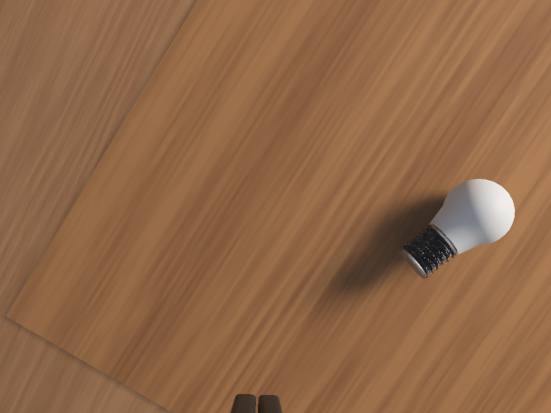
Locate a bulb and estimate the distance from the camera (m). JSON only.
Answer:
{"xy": [461, 225], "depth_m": 0.200}

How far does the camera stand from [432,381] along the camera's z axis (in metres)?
0.23

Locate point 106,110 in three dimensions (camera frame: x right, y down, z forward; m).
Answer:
(-0.072, -0.041, 0.210)

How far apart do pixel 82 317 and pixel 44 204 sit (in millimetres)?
52

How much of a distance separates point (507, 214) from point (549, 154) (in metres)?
0.05

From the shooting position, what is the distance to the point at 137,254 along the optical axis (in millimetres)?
216

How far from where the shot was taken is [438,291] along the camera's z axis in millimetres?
226

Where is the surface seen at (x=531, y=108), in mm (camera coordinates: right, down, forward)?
(112, -43, 221)

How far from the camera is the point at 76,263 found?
0.704 ft

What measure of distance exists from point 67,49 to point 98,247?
0.278ft

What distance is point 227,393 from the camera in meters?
0.23

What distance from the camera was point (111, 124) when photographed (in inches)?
8.29

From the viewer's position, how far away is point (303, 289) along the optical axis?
0.22 metres

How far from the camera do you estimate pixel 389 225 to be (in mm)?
222

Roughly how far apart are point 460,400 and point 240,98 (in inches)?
6.73
